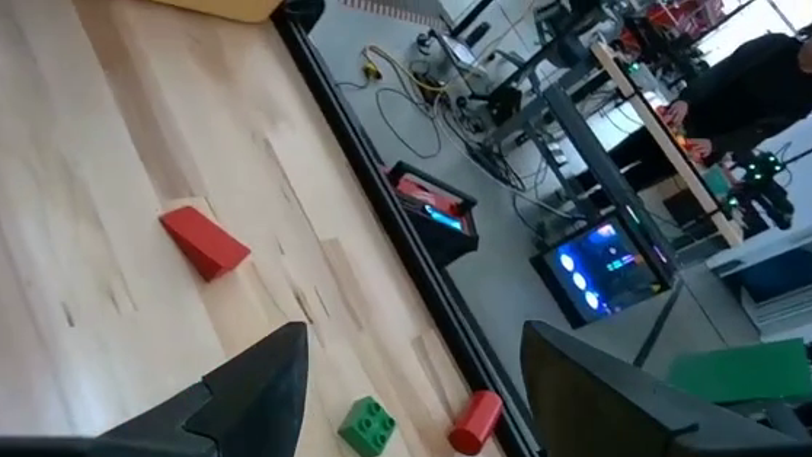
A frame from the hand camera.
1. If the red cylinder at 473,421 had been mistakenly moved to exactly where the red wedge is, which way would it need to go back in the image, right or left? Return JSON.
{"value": "right"}
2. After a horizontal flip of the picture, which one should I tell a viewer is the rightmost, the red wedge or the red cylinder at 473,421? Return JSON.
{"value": "the red wedge"}
